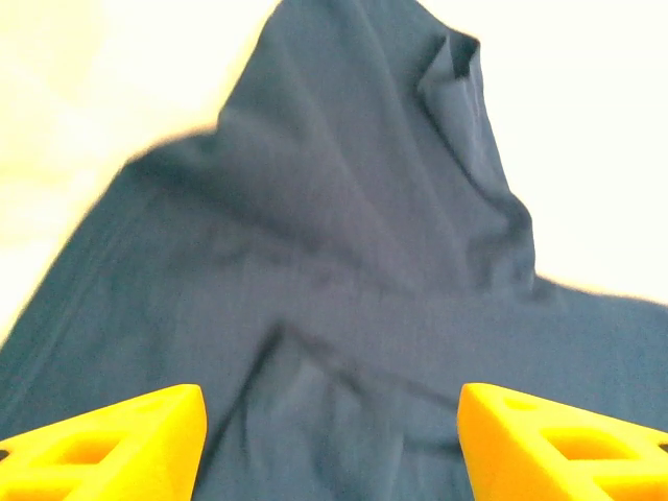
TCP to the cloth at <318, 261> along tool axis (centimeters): 10.4
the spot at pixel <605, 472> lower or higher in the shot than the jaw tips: lower
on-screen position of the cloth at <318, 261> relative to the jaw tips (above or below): above
